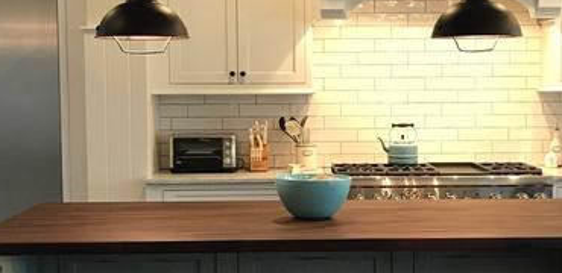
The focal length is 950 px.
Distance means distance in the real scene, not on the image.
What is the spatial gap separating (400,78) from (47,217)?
2780 millimetres

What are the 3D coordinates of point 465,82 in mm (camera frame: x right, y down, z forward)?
(1106, -324, 5664)

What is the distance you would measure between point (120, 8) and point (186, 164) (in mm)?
2041

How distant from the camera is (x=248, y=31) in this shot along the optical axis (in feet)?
17.6

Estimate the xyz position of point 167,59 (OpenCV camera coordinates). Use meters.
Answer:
(-0.63, -0.43, 5.37)

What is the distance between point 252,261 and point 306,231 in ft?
1.12

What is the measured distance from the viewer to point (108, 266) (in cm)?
331

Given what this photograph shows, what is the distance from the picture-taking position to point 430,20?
18.5 feet

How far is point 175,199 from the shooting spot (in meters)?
5.22

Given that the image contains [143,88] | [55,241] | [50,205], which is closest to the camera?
[55,241]

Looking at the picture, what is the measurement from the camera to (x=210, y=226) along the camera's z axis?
125 inches

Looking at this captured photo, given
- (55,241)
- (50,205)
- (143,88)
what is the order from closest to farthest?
(55,241), (50,205), (143,88)

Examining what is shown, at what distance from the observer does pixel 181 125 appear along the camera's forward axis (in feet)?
18.8

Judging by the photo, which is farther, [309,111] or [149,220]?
[309,111]

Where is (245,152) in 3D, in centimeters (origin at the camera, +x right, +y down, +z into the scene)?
(-21, 10, 573)

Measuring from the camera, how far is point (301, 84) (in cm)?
539

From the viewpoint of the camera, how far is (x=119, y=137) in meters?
5.29

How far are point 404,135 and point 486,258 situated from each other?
2.31 metres

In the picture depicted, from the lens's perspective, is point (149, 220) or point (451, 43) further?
point (451, 43)

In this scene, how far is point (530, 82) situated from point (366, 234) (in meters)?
3.02

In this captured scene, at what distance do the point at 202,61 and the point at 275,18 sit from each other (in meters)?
0.47

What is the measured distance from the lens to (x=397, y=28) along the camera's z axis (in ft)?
18.5
